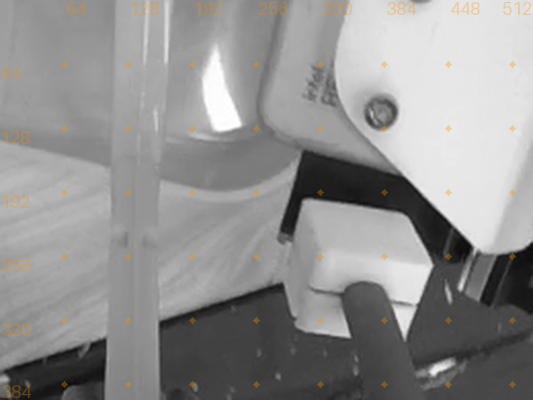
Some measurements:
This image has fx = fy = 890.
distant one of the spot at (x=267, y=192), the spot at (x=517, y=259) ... spot at (x=267, y=192)
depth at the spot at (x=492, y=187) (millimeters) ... 147
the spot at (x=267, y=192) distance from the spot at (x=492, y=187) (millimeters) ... 187
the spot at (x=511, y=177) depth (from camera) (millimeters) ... 146
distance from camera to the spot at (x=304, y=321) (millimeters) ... 138
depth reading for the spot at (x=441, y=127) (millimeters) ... 145
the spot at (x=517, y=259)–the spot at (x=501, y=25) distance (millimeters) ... 73
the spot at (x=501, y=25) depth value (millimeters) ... 139
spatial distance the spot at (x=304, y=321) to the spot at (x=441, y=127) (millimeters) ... 37
